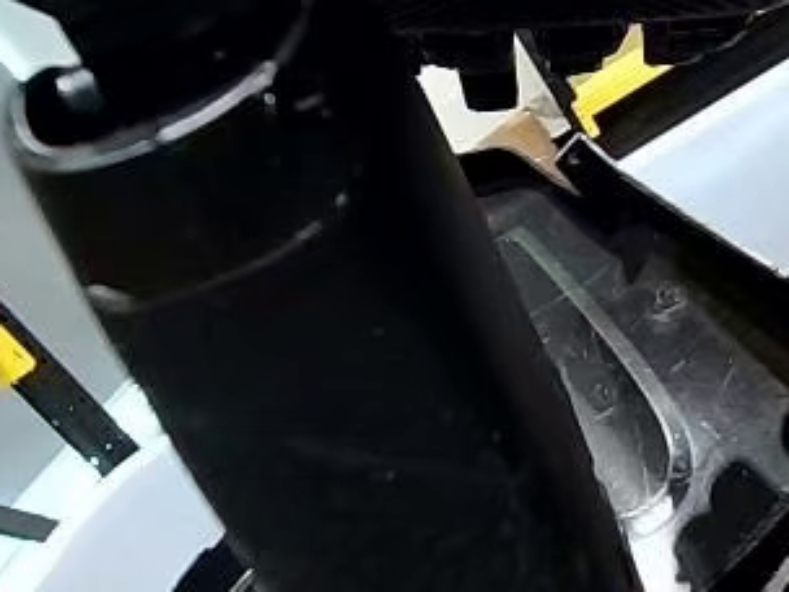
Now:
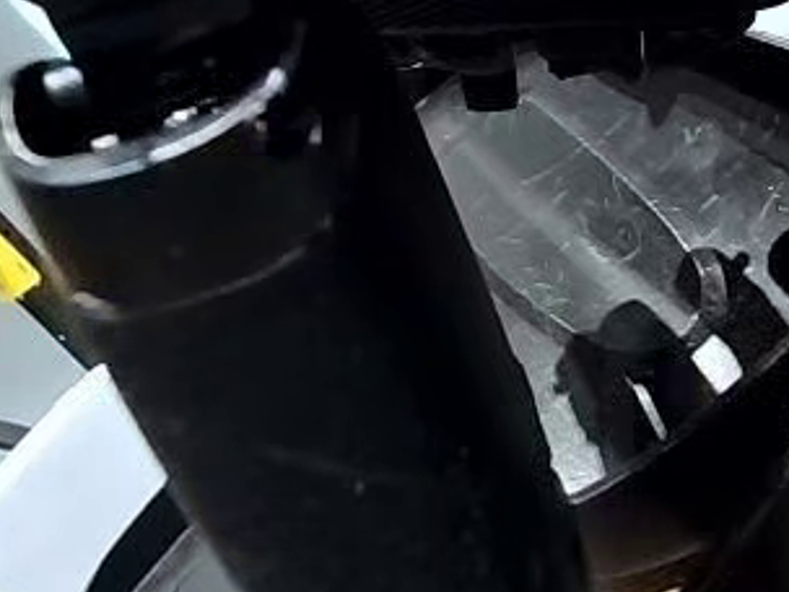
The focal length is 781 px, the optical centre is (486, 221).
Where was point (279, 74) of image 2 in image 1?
moved
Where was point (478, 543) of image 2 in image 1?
on the gripper
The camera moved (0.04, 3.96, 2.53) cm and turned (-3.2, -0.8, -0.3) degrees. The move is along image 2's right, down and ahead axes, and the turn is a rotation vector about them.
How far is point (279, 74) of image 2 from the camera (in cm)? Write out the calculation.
Match in image 1: it moved, so can't triangulate
Estimated depth ≈ 6.2 cm
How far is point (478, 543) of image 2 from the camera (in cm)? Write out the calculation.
Match in image 1: it moves with the camera, so can't triangulate
Estimated depth ≈ 8.0 cm
